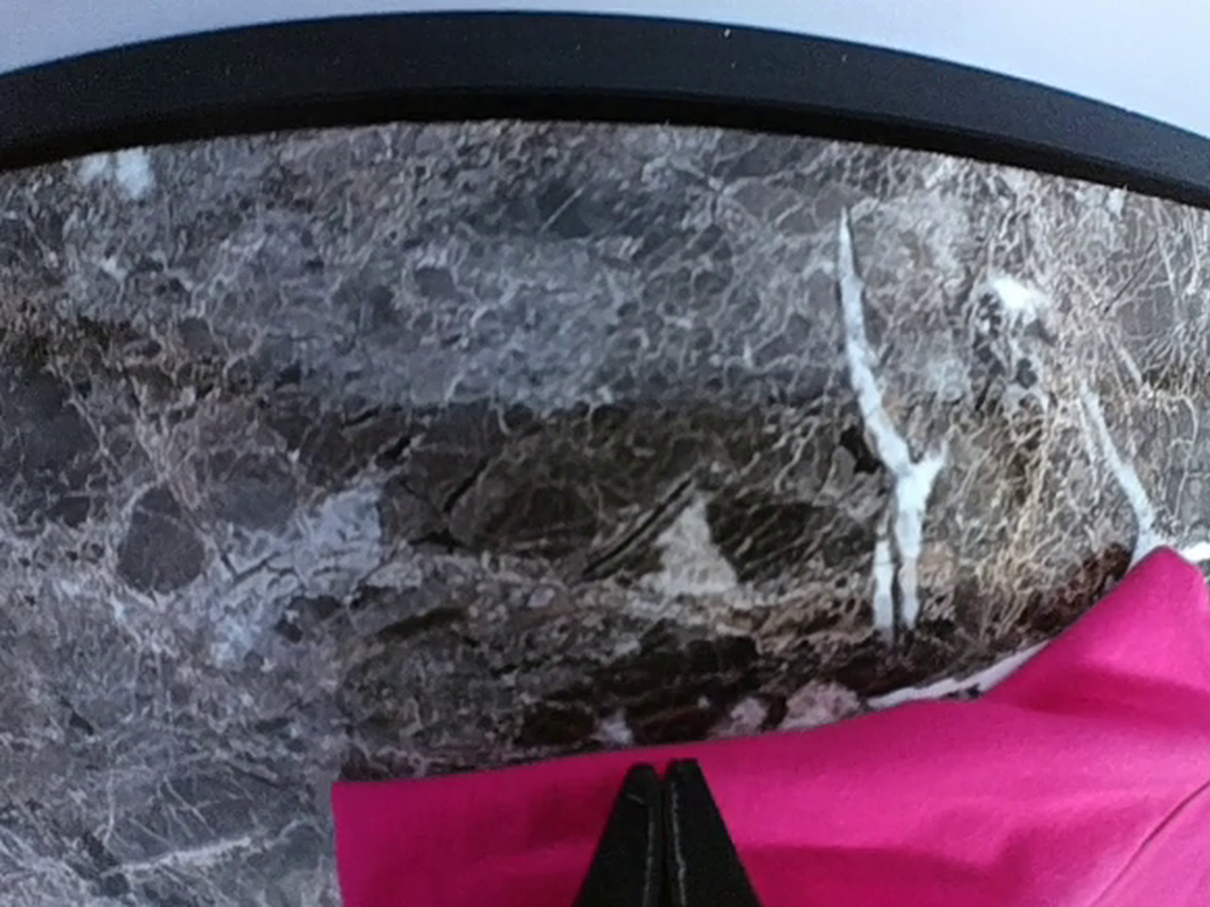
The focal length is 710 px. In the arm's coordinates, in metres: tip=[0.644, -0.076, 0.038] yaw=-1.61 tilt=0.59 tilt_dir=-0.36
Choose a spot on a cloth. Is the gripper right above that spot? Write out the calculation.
Cloth: pixel (1129, 770)
Where the gripper would land: (647, 762)
Offset right in the image ≈ 0.096 m
Offset up in the image ≈ -0.017 m
Image right, in the arm's axes = (cos(yaw), sin(yaw)) = (cos(-1.61), sin(-1.61)) = (-0.039, -0.999)
Image up, in the arm's axes = (-sin(yaw), cos(yaw)) = (0.999, -0.039)
Move = offset right · image right + offset up · image up = 0.096 · (-0.039, -0.999) + (-0.017) · (0.999, -0.039) = (-0.021, -0.095) m
New position = tip + move = (0.644, -0.076) + (-0.021, -0.095) = (0.623, -0.171) m
Length of the move = √((-0.021)² + (-0.095)²) = 0.097 m
Lined up (within 0.02 m)? 0.097 ≥ 0.02, so no
